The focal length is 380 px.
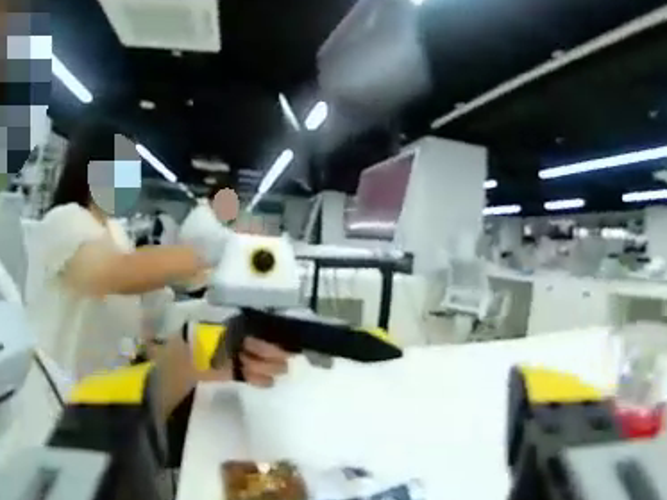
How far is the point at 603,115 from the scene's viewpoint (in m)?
3.24

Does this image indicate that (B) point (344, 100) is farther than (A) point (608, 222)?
No

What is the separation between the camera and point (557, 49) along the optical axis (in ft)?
7.91

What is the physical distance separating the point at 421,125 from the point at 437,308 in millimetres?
2418

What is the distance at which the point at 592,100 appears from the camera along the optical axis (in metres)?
3.05

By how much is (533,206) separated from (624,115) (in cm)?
211.0

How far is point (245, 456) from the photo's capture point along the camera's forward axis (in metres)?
0.29

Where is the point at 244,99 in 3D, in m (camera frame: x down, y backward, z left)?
(-1.765, -4.076, 1.062)

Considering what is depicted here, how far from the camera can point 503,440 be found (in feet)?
1.08

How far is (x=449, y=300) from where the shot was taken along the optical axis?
137.05 inches

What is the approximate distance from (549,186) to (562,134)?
1.10 metres

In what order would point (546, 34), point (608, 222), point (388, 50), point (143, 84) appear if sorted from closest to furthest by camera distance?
point (388, 50) → point (546, 34) → point (143, 84) → point (608, 222)

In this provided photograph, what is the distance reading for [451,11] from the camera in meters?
2.31

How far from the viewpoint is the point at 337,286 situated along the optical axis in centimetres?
193.2

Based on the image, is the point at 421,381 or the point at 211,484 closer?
the point at 211,484

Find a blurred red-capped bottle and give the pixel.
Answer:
[637,386]

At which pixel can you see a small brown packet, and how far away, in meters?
(261,481), 0.251 meters

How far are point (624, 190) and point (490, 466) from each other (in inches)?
235.20

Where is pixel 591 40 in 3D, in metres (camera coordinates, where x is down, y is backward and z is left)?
(-1.620, -2.127, -2.094)
